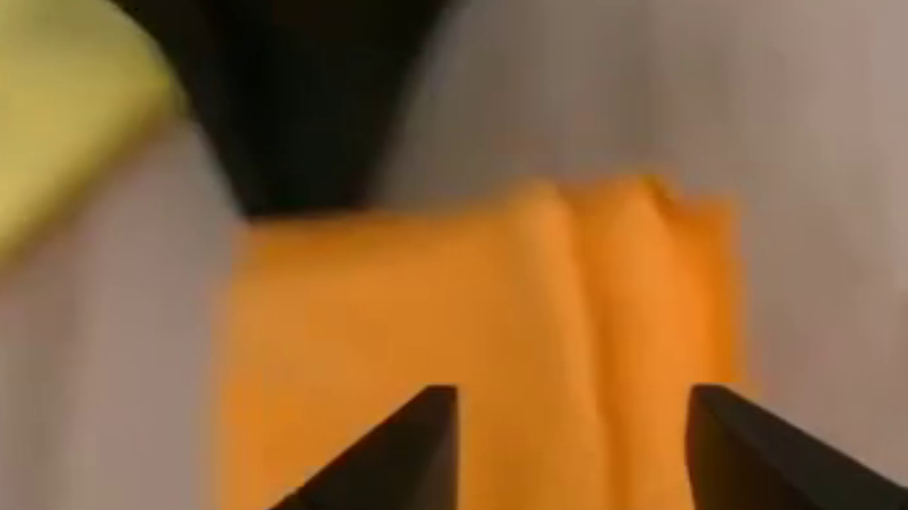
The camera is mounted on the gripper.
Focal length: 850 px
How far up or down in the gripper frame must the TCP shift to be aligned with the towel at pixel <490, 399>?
2.6 cm down.

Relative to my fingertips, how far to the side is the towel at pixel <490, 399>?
1.4 cm left.

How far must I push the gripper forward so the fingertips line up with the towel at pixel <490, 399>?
Approx. 5.2 cm.

